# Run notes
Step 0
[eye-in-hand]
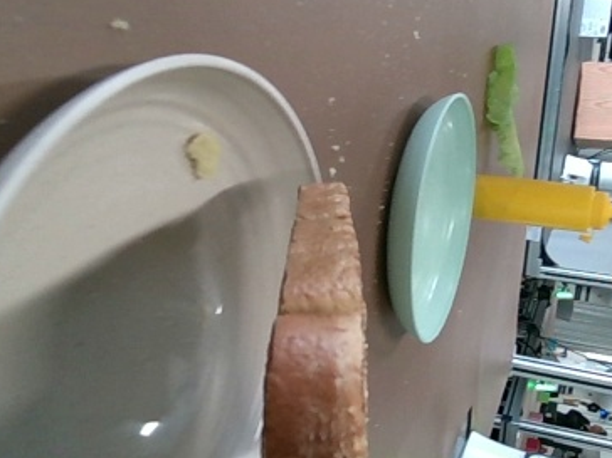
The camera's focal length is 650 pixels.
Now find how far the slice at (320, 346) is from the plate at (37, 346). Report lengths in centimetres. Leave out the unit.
8.7
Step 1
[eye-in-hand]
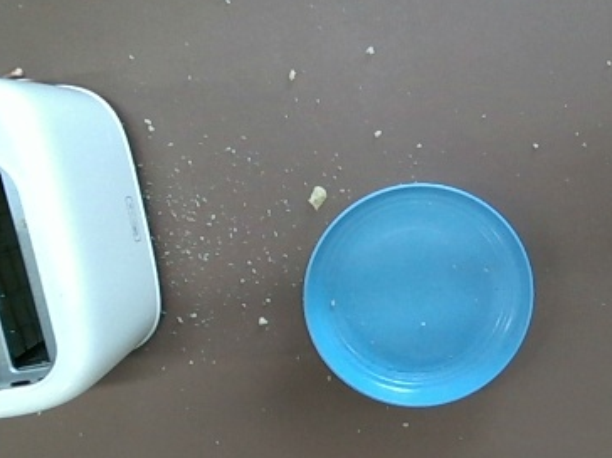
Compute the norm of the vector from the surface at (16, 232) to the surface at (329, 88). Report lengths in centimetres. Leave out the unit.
26.7
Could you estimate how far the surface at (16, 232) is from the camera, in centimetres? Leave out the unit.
44.2
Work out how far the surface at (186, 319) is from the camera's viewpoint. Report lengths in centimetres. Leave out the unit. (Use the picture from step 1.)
59.3
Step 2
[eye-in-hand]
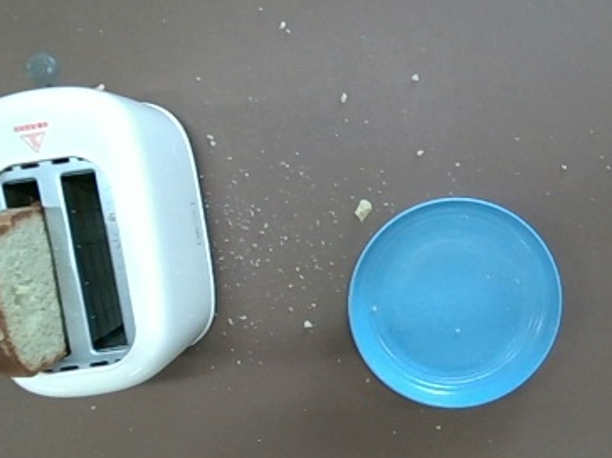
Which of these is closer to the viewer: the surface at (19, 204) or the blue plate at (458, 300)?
surface at (19, 204)
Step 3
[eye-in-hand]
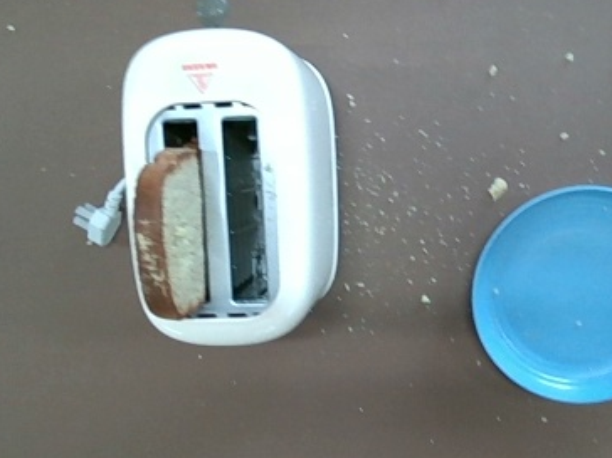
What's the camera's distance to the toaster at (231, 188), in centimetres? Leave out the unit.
46.7
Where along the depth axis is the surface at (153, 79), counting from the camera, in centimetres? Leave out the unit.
45.3
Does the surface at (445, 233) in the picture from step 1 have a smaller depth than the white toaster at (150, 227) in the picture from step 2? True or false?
false
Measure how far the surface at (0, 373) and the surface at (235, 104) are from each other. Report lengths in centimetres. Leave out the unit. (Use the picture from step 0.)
11.7
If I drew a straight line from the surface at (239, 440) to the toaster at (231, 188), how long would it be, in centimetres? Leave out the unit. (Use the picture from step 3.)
30.0
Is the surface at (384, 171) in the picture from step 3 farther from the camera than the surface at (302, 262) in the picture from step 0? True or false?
true
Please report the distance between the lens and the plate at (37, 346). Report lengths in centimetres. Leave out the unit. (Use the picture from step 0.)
17.2
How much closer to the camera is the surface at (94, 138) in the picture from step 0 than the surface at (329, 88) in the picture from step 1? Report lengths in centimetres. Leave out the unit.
37.4
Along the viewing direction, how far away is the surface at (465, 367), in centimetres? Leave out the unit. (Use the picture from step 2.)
61.1
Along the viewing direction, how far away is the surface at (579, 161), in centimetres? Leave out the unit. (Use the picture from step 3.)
57.0
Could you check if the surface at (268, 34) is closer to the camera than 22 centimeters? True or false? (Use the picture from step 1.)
false
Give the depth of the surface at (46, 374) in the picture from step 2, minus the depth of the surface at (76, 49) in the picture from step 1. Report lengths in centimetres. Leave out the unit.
-9.0
